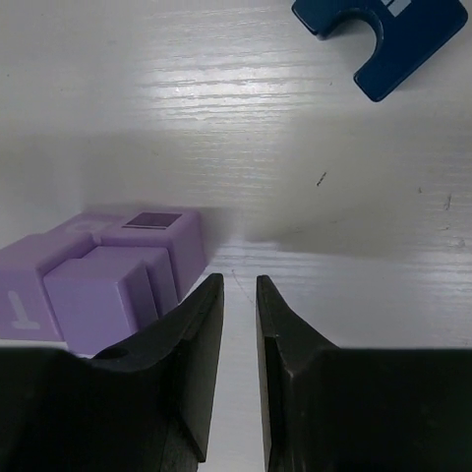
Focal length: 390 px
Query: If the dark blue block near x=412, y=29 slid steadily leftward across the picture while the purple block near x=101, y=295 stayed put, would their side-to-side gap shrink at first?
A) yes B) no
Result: A) yes
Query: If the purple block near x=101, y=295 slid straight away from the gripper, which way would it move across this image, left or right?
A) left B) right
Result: A) left
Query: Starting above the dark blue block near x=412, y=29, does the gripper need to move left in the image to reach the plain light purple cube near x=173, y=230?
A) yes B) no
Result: A) yes
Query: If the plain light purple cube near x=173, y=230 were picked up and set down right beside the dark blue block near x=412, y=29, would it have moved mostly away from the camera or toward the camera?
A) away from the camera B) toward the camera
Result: B) toward the camera
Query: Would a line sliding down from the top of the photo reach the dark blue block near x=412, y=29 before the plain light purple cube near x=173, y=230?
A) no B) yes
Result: B) yes
